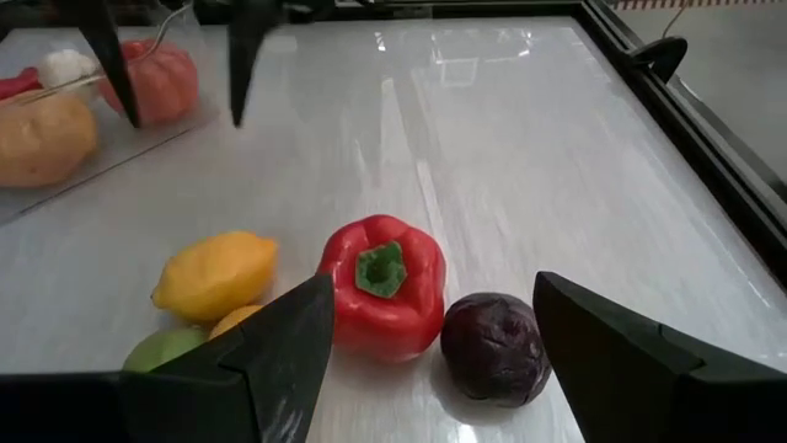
(1) Would the yellow lemon at x=217, y=276 appear on the left or right if this photo were shown unmirrored? Return JSON.
Solution: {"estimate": "left"}
(2) A hand sweeping in sideways from the right side of the frame would come level with which one first, the yellow lemon at x=217, y=276 or the red pepper at x=384, y=262? Return JSON.
Solution: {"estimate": "the red pepper"}
(3) If the picture were mirrored top-to-bottom, would the red pepper at x=384, y=262 then sit nearer the bottom edge than the dark purple round vegetable at x=490, y=337? Return JSON.
Solution: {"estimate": "yes"}
